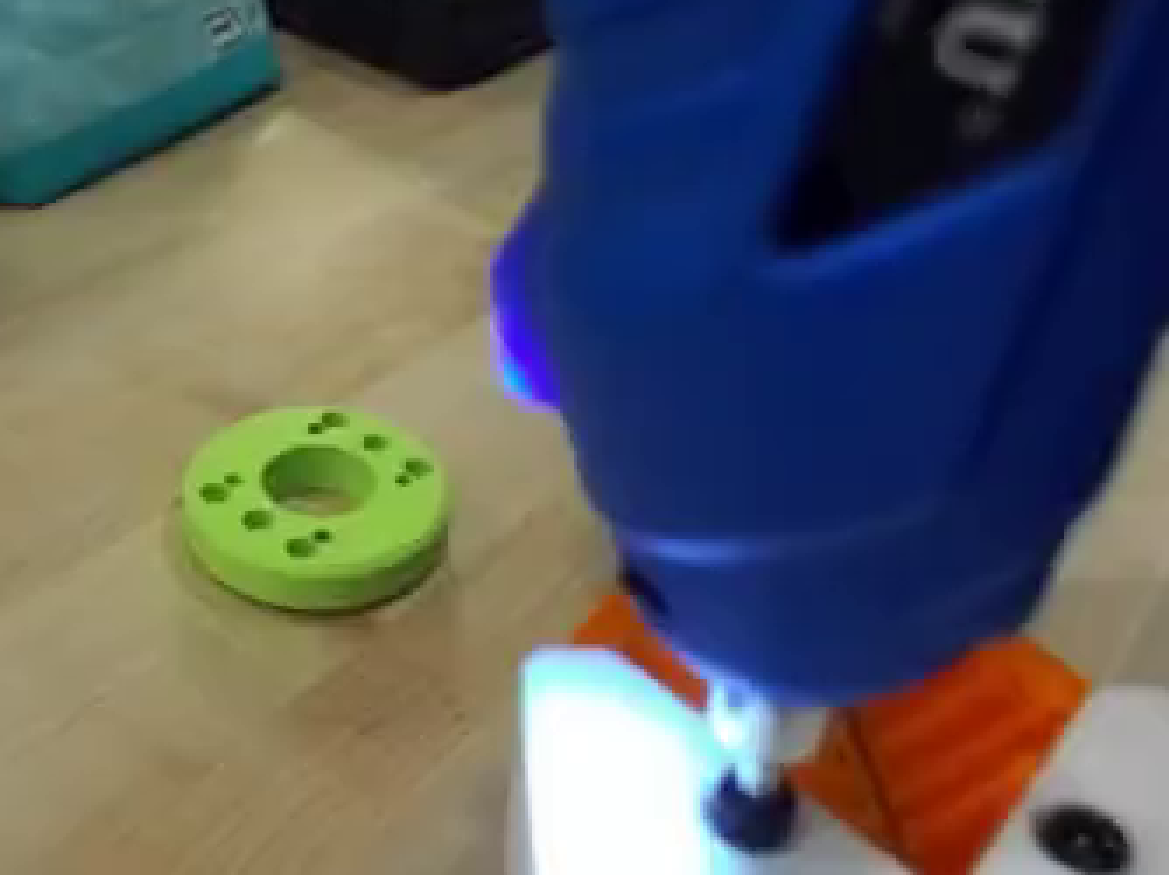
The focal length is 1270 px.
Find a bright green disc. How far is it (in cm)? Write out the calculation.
Location: (316, 502)
Opposite edges: (183, 509), (446, 509)
Apparent size = 446 − 183 = 263 px
True size ≈ 8.4 cm
Depth = focal length × true size ÷ apparent size = 1270 × 8.4 ÷ 263 = 40.6 cm
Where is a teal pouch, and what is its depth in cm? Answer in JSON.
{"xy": [82, 43], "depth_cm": 59.2}
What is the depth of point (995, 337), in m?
0.10
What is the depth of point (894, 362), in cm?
9.9
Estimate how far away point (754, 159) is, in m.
0.10
